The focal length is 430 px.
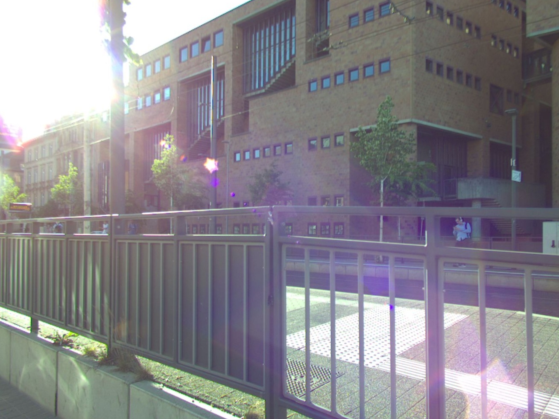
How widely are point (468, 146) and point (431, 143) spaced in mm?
2855

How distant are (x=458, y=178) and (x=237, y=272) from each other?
24278 millimetres

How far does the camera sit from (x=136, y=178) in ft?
165

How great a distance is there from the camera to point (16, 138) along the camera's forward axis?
9.19 meters

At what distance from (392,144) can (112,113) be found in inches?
518

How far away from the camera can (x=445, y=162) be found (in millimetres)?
32070

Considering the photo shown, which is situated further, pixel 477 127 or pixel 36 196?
pixel 36 196

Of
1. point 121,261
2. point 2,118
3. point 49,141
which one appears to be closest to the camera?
point 2,118

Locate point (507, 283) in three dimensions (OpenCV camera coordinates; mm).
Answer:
(5408, 1717, 10132)

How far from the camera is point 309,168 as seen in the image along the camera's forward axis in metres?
32.9

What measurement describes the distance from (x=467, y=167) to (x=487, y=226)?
4.66 m

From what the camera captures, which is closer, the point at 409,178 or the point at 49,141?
the point at 409,178

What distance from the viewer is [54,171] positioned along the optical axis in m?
64.4

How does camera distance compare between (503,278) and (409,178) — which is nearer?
(503,278)

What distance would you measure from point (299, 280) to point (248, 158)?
2957cm

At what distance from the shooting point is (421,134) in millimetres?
31052

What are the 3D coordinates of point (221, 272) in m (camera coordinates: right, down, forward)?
(-1.97, 2.08, 14.42)

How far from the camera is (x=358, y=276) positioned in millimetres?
12684

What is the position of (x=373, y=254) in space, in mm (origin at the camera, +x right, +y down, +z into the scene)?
(3458, 1605, 15637)

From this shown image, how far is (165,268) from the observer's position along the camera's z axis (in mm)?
16172

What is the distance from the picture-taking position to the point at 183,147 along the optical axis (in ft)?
148

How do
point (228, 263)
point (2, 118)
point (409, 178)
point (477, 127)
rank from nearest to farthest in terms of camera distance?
point (2, 118) < point (228, 263) < point (409, 178) < point (477, 127)

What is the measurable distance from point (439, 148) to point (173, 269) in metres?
23.3
